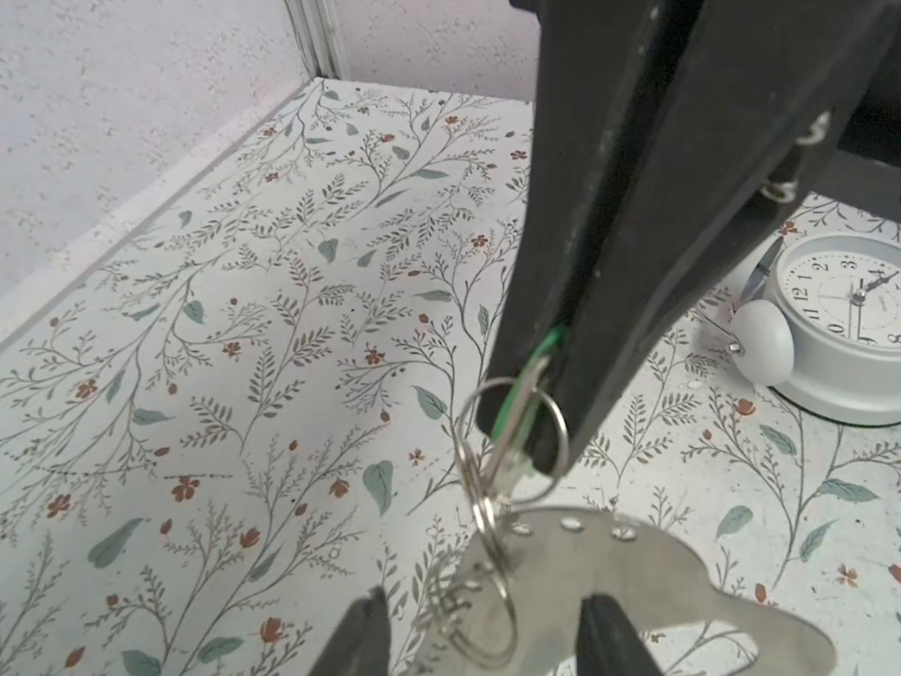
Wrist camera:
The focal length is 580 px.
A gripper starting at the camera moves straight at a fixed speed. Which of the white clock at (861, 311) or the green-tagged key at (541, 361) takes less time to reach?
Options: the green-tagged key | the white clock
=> the green-tagged key
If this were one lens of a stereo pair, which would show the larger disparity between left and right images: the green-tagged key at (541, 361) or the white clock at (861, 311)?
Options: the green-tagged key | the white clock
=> the green-tagged key
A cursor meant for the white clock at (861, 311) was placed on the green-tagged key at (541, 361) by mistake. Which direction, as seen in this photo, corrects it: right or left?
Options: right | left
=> right
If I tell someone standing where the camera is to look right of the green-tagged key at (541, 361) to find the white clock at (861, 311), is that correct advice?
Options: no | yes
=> yes
